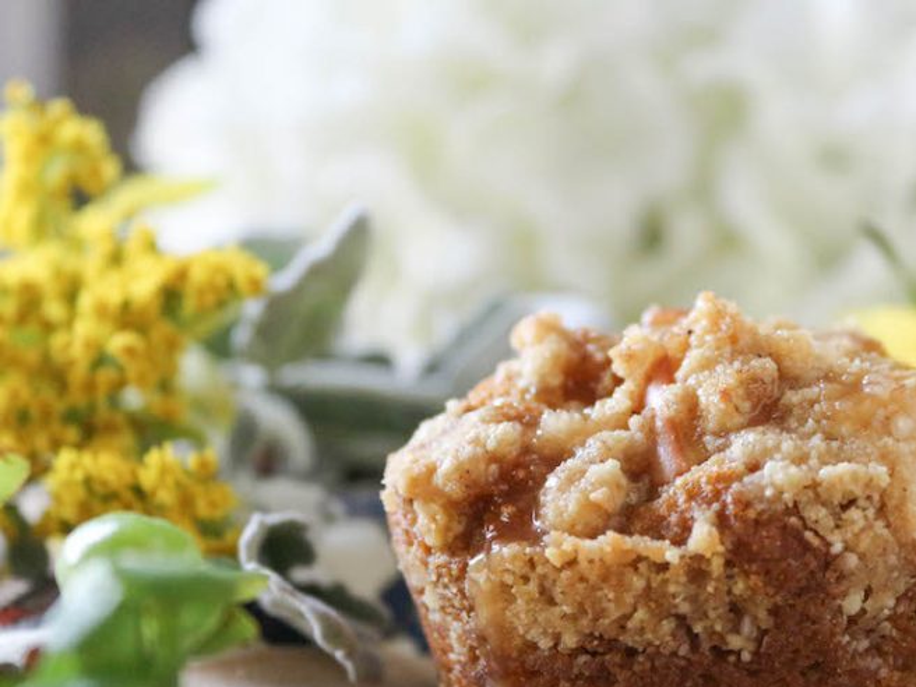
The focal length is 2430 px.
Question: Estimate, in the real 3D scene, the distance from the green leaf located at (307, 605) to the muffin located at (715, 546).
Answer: approx 6.0 cm

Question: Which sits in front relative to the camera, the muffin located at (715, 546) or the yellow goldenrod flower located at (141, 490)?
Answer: The muffin is nearer the lens.

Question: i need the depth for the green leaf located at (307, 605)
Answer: I'd say 29.2 cm.

